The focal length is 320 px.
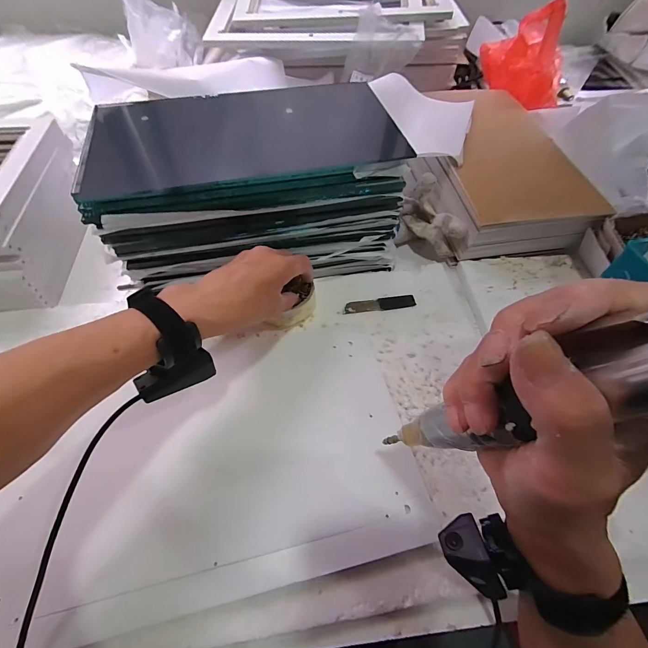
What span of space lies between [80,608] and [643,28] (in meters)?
1.537

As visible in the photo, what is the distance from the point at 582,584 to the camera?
0.177m

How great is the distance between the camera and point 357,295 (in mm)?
483

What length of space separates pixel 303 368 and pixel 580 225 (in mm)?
480

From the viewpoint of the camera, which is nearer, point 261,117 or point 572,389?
point 572,389

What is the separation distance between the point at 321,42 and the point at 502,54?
392mm

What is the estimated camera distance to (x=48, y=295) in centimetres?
45.5

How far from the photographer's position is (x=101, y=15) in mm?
905

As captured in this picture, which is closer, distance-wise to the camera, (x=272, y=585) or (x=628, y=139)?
(x=272, y=585)

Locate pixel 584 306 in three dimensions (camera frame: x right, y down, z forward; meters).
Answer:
(0.096, -0.006, 0.123)

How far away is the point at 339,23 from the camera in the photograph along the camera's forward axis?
642 mm

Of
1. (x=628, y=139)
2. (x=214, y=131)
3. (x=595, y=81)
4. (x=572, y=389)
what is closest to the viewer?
(x=572, y=389)

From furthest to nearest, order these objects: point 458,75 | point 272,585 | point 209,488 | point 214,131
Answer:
point 458,75
point 214,131
point 209,488
point 272,585

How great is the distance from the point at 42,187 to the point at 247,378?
16.18 inches

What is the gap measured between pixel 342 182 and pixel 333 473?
0.325 meters

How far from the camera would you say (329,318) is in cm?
45.6

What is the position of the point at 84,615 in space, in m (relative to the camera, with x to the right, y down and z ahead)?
(-0.204, 0.248, 0.260)

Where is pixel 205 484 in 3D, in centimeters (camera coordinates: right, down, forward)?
(-12.5, 17.0, 33.1)

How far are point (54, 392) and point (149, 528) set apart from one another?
187 mm

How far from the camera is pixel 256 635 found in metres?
0.269

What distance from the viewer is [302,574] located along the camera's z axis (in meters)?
0.281

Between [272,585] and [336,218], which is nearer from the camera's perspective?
[272,585]

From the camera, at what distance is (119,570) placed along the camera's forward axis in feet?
0.922
